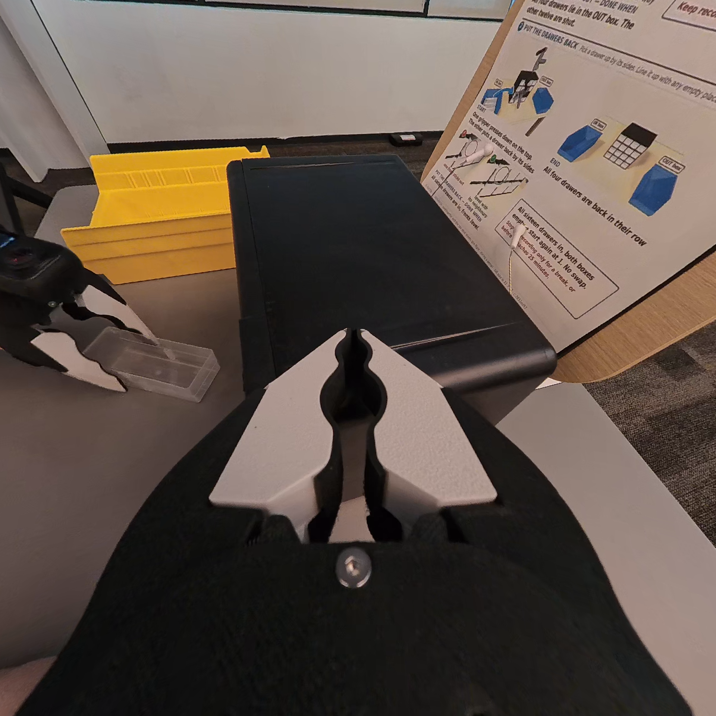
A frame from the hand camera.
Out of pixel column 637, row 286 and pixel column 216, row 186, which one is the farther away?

Pixel column 216, row 186 is the more distant one.

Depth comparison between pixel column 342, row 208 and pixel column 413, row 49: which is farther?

Pixel column 413, row 49 is further away.

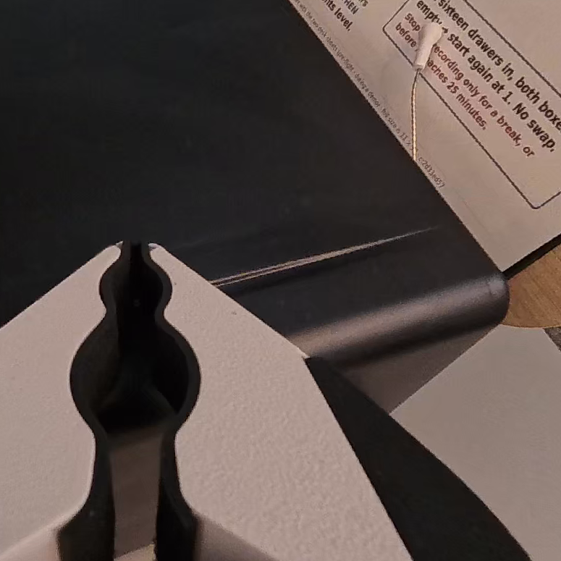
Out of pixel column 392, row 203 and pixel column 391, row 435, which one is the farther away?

Pixel column 392, row 203 is the more distant one.

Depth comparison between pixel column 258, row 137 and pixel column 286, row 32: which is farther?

Pixel column 286, row 32 is further away.

